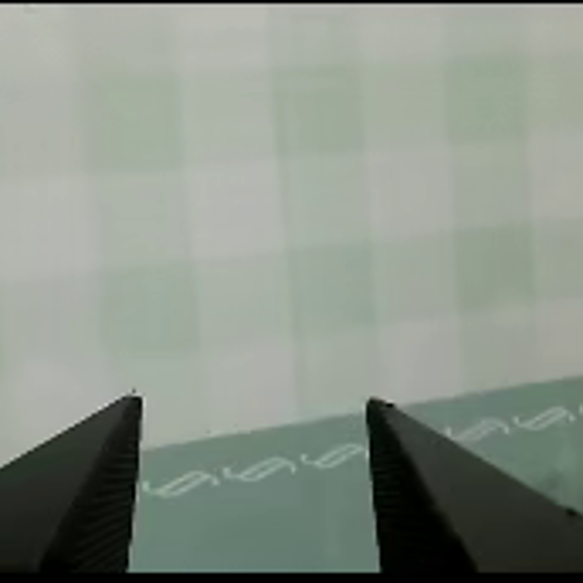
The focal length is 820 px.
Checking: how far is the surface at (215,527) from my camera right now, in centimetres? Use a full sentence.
The distance from the camera to the surface at (215,527) is 35.0 centimetres.

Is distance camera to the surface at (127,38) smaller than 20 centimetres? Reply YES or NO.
NO

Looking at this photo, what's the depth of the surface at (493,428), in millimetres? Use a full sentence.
The distance between the lens and the surface at (493,428) is 384 millimetres.

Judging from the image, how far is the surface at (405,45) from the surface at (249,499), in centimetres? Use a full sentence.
Taking depth into account, the surface at (405,45) and the surface at (249,499) are 20.6 centimetres apart.

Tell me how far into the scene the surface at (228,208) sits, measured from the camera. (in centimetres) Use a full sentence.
The range from the camera to the surface at (228,208) is 33.6 centimetres.

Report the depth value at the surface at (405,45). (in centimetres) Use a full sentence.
The surface at (405,45) sits 34.9 centimetres from the camera.

